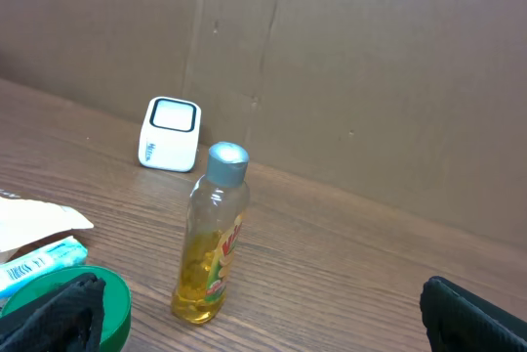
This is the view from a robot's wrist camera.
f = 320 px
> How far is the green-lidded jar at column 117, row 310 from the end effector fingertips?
My estimate: 5.4 in.
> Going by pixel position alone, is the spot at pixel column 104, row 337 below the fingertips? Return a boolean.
True.
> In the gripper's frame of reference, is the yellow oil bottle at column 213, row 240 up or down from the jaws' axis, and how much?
Go 3.0 in down.
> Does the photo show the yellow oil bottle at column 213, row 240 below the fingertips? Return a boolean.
False.
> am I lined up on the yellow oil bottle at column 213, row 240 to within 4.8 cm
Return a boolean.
False
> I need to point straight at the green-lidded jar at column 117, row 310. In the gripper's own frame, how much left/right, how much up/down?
Go 3.6 in left and 3.2 in down.
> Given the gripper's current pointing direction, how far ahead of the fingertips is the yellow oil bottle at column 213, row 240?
That'd be 5.1 in.
